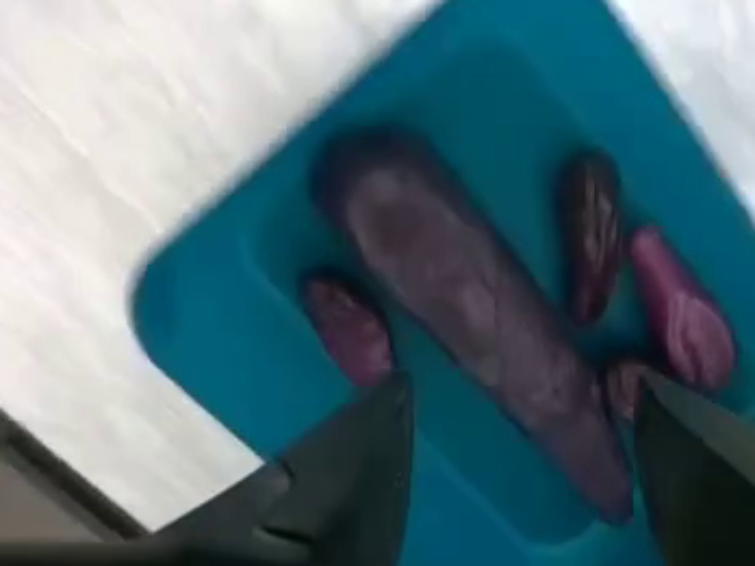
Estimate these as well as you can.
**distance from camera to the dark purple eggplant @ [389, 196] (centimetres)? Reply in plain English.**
The dark purple eggplant @ [389, 196] appears at a camera distance of 17.3 cm.

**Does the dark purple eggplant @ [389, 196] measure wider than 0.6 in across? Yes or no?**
Yes.

